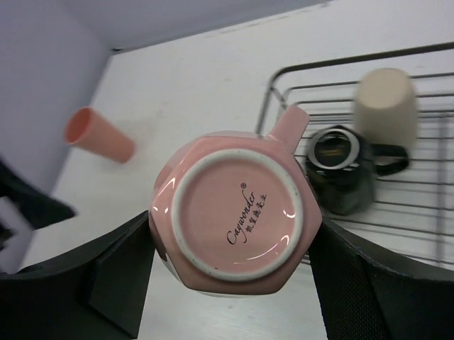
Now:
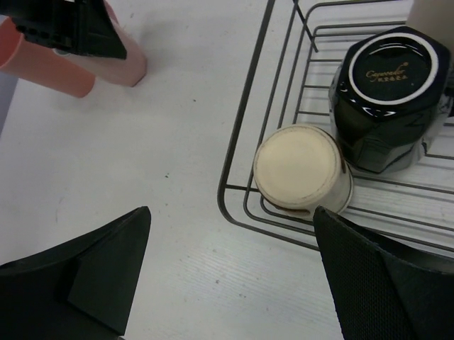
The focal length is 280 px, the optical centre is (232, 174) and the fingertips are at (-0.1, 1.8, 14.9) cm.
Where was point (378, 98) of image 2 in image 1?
[327, 165]
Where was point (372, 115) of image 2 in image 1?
[325, 175]
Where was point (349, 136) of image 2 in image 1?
[317, 189]
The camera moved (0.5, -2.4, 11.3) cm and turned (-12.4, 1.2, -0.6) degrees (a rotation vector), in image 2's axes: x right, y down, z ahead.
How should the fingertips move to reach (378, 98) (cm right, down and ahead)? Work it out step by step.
Match in image 1: (327, 165)
Lens distortion: small
With the camera's turn undone = (327, 165) rotated by (12.4, -1.2, 0.6) degrees = (324, 104)
Disparity in x = 324 − 378 = -54 px
Pixels from centre = 324 − 232 = 92 px
Depth = (focal length × move right − pixels from centre × move ahead) / disparity = (280 × 0.5 − 92 × 11.3) / (-54) = (140 − 1039.6) / (-54) = -899.6 / (-54) = 16.7 cm
Right of the camera = (x − centre x) × depth / focal length = (378 − 232) × 16.7 / 280 = 8.7 cm
Down from the camera = (y − centre y) × depth / focal length = (98 − 174) × 16.7 / 280 = -4.5 cm
From the fingertips = (right, down, depth) − fingertips = (8.7, -4.5, 16.7) − (-0.1, 1.8, 14.9) = (8.8, -6.3, 1.8) cm
Between the fingers? no
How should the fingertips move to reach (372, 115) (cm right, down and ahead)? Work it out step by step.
Match in image 1: (325, 175)
Lens distortion: small
With the camera's turn undone = (325, 175) rotated by (12.4, -1.2, 0.6) degrees = (321, 115)
Disparity in x = 321 − 372 = -51 px
Pixels from centre = 321 − 232 = 89 px
Depth = (focal length × move right − pixels from centre × move ahead) / disparity = (280 × 0.5 − 89 × 11.3) / (-51) = (140 − 1005.7) / (-51) = -865.7 / (-51) = 17.0 cm
Right of the camera = (x − centre x) × depth / focal length = (372 − 232) × 17.0 / 280 = 8.5 cm
Down from the camera = (y − centre y) × depth / focal length = (115 − 174) × 17.0 / 280 = -3.6 cm
From the fingertips = (right, down, depth) − fingertips = (8.5, -3.6, 17.0) − (-0.1, 1.8, 14.9) = (8.6, -5.4, 2.1) cm
Between the fingers? no
